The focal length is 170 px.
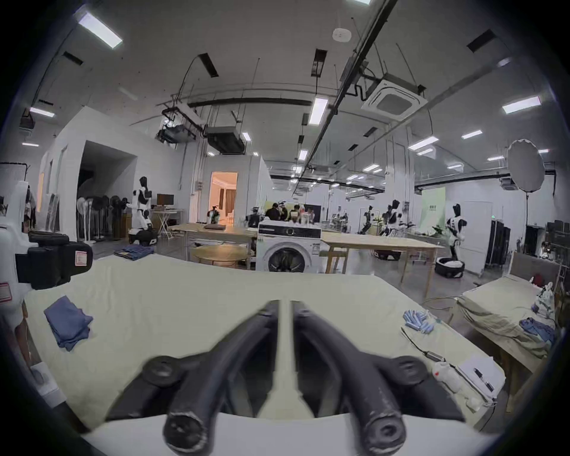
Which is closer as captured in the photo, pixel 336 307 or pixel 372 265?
pixel 336 307

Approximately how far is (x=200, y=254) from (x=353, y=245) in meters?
1.600

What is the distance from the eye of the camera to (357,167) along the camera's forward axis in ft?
25.596

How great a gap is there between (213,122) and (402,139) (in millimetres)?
7594

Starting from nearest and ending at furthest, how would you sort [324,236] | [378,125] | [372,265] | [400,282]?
[324,236] → [400,282] → [372,265] → [378,125]

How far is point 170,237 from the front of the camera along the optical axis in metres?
4.087

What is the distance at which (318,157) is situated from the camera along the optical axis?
28.020 feet

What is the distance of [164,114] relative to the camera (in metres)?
3.355

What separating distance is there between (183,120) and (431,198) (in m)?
8.561

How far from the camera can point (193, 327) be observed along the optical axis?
43.6 centimetres

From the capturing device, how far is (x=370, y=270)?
3.050 metres

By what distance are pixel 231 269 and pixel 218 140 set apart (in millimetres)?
5257

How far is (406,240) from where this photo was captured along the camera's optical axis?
6.696ft

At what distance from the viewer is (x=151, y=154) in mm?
3854

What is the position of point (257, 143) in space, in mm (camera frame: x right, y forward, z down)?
(-1543, 8551, -4691)

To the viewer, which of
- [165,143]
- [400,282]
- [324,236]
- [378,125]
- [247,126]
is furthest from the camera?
[247,126]

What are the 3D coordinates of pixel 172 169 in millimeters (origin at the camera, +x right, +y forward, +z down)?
(-4097, 5042, -2117)

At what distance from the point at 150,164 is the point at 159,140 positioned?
47.05 inches

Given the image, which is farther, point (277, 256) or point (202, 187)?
point (202, 187)

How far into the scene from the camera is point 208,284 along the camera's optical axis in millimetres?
785

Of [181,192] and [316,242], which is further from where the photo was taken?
[181,192]

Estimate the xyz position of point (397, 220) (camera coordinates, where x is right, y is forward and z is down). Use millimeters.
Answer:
(2777, 3596, -181)

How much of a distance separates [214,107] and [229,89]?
222.1cm
